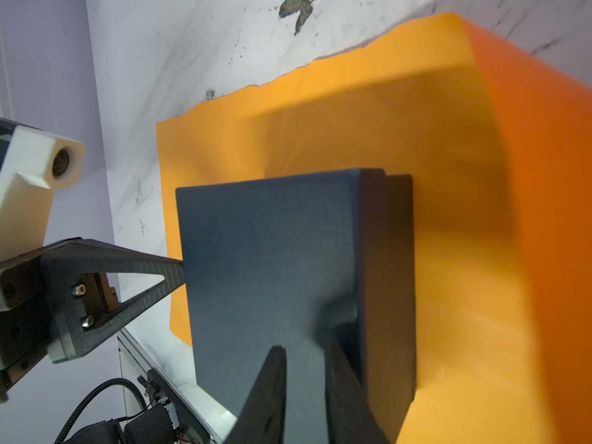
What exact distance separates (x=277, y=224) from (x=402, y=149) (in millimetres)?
87

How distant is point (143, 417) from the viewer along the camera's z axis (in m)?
0.387

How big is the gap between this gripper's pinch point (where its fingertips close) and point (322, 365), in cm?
1.1

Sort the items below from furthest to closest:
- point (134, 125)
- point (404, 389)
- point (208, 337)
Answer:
1. point (134, 125)
2. point (208, 337)
3. point (404, 389)

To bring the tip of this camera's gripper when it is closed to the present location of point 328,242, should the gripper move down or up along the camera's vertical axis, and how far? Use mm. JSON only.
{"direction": "up", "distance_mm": 41}

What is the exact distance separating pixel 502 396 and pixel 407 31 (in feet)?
0.612

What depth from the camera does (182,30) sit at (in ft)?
0.901

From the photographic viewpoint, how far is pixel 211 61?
248 millimetres

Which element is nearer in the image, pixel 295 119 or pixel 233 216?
pixel 233 216

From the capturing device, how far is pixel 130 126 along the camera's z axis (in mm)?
410

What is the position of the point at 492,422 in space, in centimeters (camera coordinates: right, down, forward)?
(10.4, 9.9, 13.1)

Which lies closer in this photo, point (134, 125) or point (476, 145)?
point (476, 145)

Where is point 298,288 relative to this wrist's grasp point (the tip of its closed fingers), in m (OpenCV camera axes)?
(-0.001, -0.022, 0.008)

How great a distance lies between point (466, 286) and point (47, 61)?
2.398 feet

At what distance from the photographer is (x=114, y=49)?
41.4 cm

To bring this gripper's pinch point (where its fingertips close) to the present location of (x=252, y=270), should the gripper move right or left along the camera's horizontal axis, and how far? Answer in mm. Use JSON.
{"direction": "left", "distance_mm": 23}

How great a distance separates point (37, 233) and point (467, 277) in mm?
267

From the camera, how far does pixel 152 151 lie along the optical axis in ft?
1.201

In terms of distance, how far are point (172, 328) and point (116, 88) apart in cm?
38.9

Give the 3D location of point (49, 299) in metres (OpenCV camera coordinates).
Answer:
(-0.153, 0.045, 0.162)

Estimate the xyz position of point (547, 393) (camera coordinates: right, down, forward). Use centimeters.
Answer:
(11.7, 7.5, 11.5)

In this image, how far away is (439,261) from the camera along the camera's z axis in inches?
5.40

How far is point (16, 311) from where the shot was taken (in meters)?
0.152

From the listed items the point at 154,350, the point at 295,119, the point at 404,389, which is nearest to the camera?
the point at 404,389

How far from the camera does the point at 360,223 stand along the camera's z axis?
8.4cm

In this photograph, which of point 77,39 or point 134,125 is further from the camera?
point 77,39

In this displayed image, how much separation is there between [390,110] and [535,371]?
14.3cm
